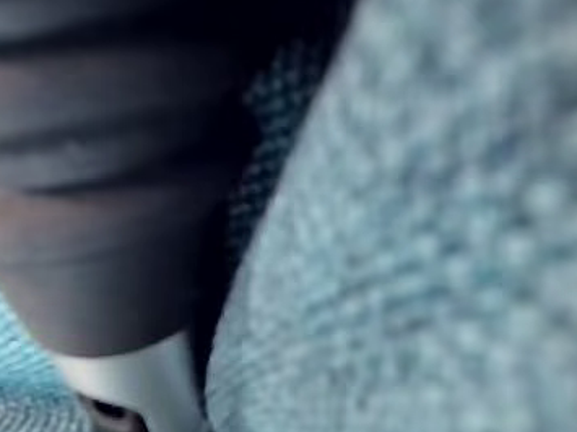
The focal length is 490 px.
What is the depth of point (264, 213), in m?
0.072
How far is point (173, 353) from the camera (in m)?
0.078
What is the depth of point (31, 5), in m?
0.048
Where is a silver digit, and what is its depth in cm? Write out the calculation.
Position in the image: (140, 411)
Endpoints: (90, 417), (197, 387)
Span in the image = sqrt((197 - 90)**2 + (417 - 387)**2) = 111 px
Real span ~ 1.9 cm
Depth = focal length * real span / span in the image = 490 * 1.9 / 111 = 8.4 cm
